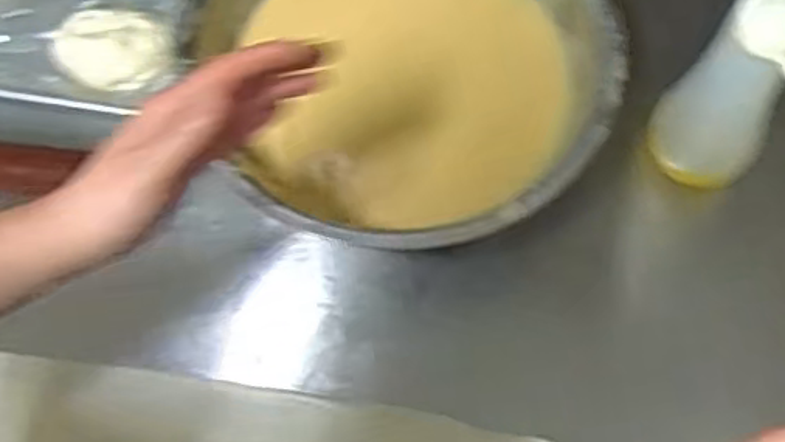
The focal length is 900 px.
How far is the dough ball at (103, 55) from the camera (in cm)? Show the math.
Opposite edges: (48, 50), (173, 50)
True span ≈ 10.3 cm
Span in pixels = 173 - 48 = 125 px
Depth = focal length · true span / span in pixels = 900 · 10.3 / 125 = 74.2 cm
